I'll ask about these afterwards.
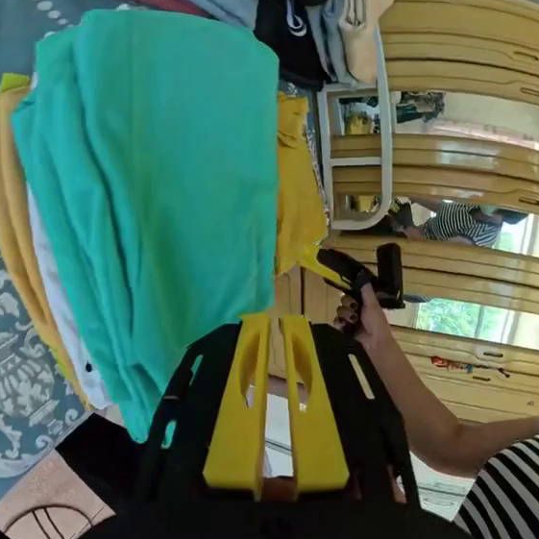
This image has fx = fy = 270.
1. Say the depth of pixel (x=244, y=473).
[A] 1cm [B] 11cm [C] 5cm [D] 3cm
[C]
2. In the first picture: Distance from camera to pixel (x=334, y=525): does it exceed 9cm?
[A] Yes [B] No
[B]
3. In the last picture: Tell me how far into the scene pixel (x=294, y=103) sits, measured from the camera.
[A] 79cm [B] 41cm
[B]
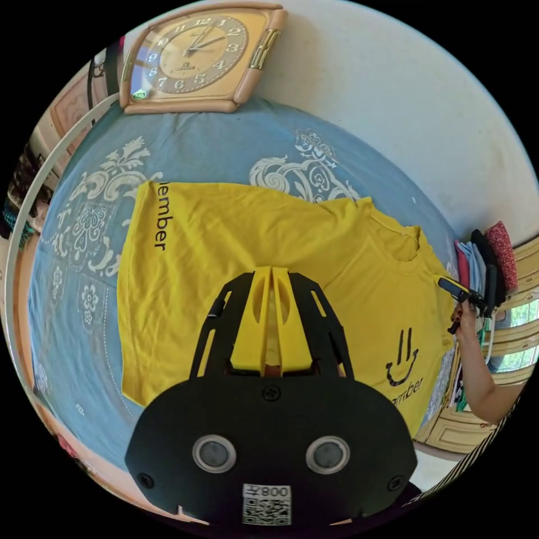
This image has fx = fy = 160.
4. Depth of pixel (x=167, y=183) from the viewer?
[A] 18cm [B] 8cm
[A]
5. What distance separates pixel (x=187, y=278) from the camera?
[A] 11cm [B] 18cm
[B]
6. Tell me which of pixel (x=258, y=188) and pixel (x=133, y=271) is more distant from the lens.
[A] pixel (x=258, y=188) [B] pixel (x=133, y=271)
[A]
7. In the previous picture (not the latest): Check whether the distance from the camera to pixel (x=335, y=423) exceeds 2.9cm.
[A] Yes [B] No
[A]
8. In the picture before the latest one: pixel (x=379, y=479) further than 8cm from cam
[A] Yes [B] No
[B]
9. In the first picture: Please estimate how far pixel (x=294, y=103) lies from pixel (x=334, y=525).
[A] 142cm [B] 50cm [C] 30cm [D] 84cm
[B]
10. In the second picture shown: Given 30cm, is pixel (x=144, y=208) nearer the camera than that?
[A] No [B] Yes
[B]
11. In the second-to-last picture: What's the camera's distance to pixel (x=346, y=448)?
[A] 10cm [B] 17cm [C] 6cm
[C]
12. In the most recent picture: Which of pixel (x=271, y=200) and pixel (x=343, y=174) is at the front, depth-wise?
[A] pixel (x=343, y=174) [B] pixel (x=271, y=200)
[B]
